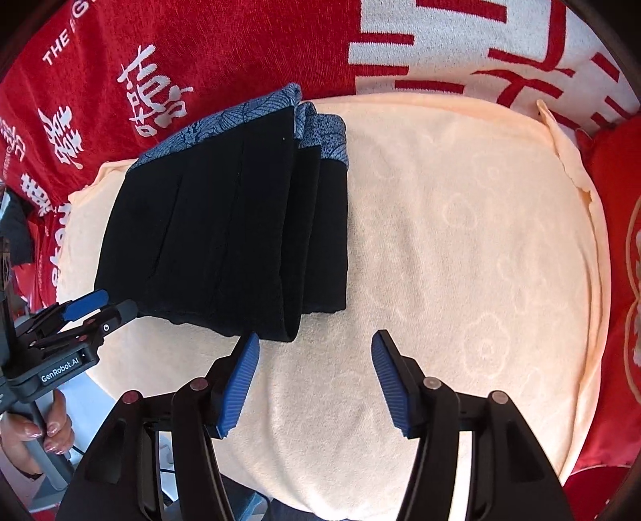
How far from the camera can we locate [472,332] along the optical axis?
154 mm

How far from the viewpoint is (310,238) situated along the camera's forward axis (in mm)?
157

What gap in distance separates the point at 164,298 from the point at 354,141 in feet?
0.682

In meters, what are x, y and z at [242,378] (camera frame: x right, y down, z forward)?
(-0.029, 0.042, 0.090)

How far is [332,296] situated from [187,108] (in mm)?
289

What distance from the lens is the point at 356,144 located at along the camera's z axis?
20.2cm

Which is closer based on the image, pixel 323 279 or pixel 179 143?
pixel 323 279

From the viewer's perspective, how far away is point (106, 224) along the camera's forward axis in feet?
1.151

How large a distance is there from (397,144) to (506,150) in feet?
0.366

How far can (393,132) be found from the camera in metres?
0.193

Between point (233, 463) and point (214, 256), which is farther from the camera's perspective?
point (233, 463)

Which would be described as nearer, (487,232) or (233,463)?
(487,232)

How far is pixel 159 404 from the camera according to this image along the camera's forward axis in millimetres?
65

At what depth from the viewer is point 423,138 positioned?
18.4 cm

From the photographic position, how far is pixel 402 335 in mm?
169

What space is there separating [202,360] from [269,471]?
0.437 feet

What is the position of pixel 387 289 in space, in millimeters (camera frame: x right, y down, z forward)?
(53, 12, 177)
